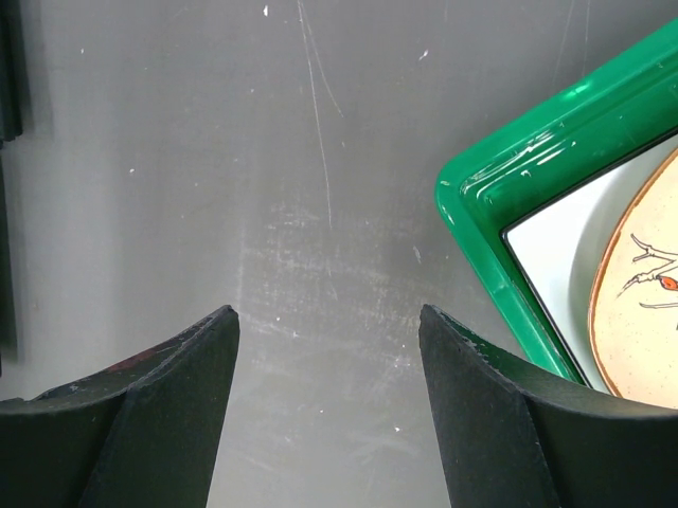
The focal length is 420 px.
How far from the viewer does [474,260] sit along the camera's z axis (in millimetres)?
192

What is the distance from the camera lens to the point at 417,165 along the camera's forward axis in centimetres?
25.6

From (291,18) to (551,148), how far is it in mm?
183

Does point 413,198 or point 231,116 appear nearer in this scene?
point 413,198

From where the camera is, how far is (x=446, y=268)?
25.8 cm

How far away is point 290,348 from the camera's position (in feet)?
0.99

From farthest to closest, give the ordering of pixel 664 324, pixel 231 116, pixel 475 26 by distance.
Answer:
pixel 231 116, pixel 475 26, pixel 664 324

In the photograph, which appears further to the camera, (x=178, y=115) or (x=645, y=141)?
(x=178, y=115)

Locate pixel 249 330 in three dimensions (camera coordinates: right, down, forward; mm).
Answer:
(-67, 55, 311)

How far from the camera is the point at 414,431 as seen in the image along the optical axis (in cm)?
27.7

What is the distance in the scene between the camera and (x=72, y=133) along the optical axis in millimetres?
348

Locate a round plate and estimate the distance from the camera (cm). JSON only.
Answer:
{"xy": [646, 286], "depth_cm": 19.9}

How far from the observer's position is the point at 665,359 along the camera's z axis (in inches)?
7.97

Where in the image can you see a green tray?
[477,201]

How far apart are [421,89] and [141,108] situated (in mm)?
216

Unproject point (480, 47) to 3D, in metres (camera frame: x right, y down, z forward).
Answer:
(0.081, -0.121, 0.236)

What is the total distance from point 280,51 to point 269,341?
203 mm

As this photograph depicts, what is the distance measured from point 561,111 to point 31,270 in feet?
1.46

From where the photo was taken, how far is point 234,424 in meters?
0.33
